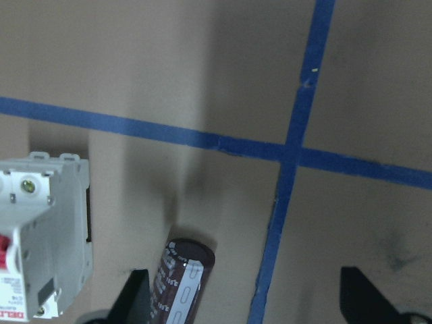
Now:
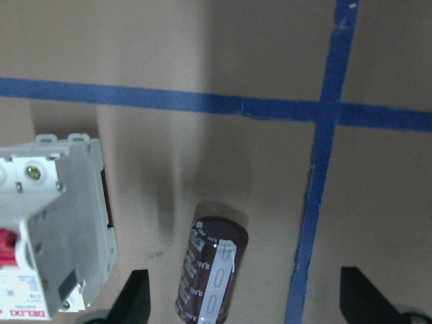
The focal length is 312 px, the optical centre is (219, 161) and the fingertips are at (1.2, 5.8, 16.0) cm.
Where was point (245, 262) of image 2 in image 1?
[210, 282]
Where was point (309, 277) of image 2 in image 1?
[268, 300]
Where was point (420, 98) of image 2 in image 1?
[367, 150]
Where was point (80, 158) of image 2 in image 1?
[70, 176]
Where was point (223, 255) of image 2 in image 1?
[191, 274]
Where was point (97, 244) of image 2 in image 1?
[75, 256]
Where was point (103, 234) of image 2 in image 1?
[82, 247]
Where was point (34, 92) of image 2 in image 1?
[33, 113]
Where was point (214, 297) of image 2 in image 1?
[179, 313]
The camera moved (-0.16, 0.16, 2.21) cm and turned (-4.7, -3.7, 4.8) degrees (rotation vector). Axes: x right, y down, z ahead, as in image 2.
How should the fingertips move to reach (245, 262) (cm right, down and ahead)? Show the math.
Same point in image 1: (210, 282)
Lens distortion: small
With the camera's turn undone = (210, 282) rotated by (4.7, 3.7, -4.8) degrees = (239, 253)
Parallax in y = 253 − 262 = -9 px, too small to triangulate
Estimated depth ≈ 18.4 cm
Right of the camera = (x − centre x) × depth ÷ focal length = (245 − 219) × 18.4 ÷ 312 = 1.5 cm
Down from the camera = (y − centre y) × depth ÷ focal length = (262 − 161) × 18.4 ÷ 312 = 6.0 cm
From the fingertips = (right, down, depth) − fingertips = (1.5, 6.0, 18.4) − (1.2, 5.8, 16.0) = (0.3, 0.2, 2.4) cm
Between the fingers? no
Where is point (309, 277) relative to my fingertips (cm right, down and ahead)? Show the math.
Same point in image 1: (268, 300)
Lens distortion: small, but the shift is too small to rely on once the turn is undone
Estimated depth ≈ 18.4 cm
Right of the camera = (x − centre x) × depth ÷ focal length = (309 − 219) × 18.4 ÷ 312 = 5.3 cm
Down from the camera = (y − centre y) × depth ÷ focal length = (277 − 161) × 18.4 ÷ 312 = 6.8 cm
From the fingertips = (right, down, depth) − fingertips = (5.3, 6.8, 18.4) − (1.2, 5.8, 16.0) = (4.1, 1.0, 2.4) cm
Between the fingers? no
